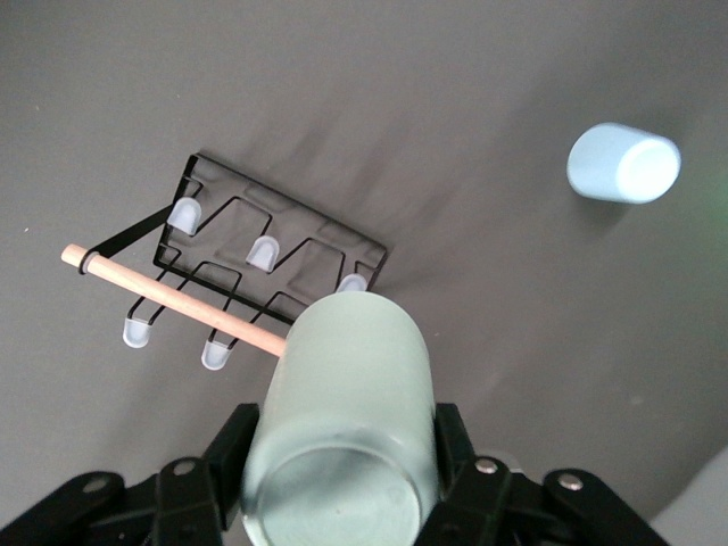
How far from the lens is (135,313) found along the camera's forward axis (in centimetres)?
34.1

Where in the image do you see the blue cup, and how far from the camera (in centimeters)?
[623, 164], 38.8 centimeters

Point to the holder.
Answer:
[273, 256]

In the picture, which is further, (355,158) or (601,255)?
(601,255)

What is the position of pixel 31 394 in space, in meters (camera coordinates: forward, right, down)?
(0.531, -0.409, 0.146)

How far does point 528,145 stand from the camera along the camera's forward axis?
1.511 ft

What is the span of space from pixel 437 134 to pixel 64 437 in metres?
0.586

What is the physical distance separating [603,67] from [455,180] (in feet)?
0.597

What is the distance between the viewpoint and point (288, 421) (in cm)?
12.8

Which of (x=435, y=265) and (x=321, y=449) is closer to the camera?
(x=321, y=449)

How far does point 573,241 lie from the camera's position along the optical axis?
500 mm

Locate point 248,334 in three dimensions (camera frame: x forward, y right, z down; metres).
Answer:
(0.320, -0.086, 0.044)

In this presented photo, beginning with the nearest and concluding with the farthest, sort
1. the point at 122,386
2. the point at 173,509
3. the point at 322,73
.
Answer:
1. the point at 173,509
2. the point at 322,73
3. the point at 122,386

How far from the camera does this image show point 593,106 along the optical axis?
45.1cm

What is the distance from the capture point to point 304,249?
1.596 feet

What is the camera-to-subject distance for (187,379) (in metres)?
0.535

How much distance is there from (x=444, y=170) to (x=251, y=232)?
21.6cm

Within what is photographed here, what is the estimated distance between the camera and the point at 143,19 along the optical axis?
403 mm

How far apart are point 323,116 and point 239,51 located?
9.8 centimetres
